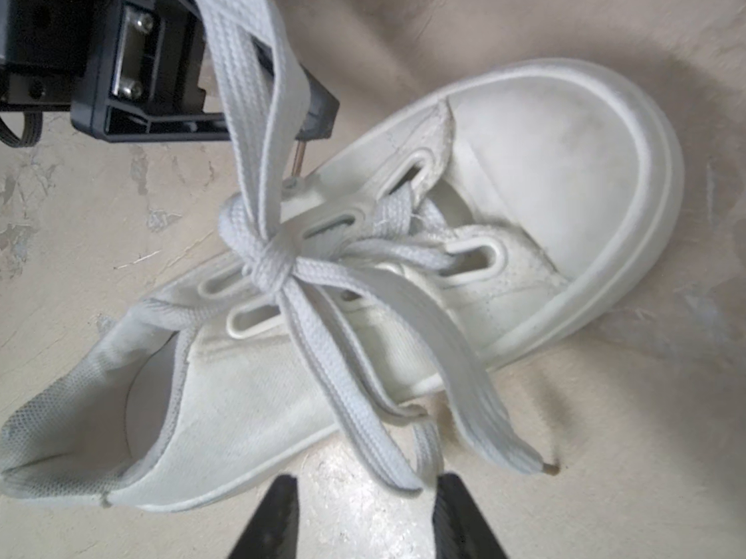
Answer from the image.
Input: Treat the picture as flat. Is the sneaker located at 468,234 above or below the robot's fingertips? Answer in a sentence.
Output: In the picture, the sneaker located at 468,234 is above the robot's fingertips.
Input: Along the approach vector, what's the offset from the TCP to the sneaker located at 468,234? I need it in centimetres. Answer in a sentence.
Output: The approach-axis offset between the TCP and the sneaker located at 468,234 is 6.2 cm.
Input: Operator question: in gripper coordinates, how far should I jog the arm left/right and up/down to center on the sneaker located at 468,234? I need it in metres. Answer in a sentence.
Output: To center the sneaker located at 468,234 on the tool axis, the gripper moves 0.032 m right and 0.030 m up.
